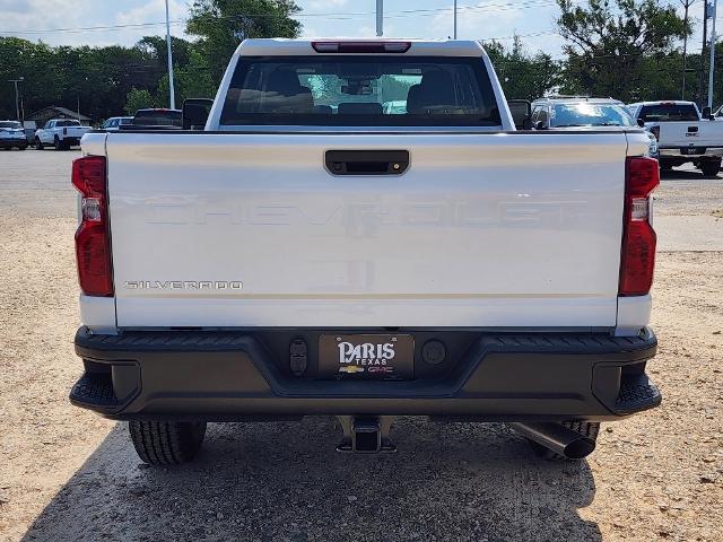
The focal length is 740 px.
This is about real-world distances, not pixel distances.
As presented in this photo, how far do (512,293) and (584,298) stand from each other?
0.89 ft

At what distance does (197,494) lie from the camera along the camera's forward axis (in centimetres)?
353

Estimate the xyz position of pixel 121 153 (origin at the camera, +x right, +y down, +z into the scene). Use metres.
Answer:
(-0.88, -0.43, 2.72)

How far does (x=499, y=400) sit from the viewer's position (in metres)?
2.79

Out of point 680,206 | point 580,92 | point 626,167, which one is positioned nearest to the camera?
point 626,167

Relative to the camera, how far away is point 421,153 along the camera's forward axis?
272 cm

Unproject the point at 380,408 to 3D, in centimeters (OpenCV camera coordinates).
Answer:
(7, 52, 279)

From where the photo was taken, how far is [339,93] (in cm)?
448

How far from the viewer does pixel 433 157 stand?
272 centimetres

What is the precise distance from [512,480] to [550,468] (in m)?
0.28

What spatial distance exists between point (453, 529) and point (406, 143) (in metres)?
1.65

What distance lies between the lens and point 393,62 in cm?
444

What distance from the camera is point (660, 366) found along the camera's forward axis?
17.5ft

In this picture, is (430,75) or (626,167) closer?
(626,167)

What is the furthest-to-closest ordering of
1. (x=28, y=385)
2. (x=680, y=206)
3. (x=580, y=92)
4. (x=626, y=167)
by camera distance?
1. (x=580, y=92)
2. (x=680, y=206)
3. (x=28, y=385)
4. (x=626, y=167)

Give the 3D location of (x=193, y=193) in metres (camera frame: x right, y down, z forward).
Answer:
(-0.62, -0.28, 2.73)

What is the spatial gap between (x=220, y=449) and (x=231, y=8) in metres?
65.4

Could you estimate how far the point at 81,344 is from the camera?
2.81 meters

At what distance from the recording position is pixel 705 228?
11.7 meters

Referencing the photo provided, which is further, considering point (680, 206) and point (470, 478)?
point (680, 206)

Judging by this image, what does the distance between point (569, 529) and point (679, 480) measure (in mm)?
789

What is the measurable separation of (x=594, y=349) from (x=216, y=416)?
1.45 m
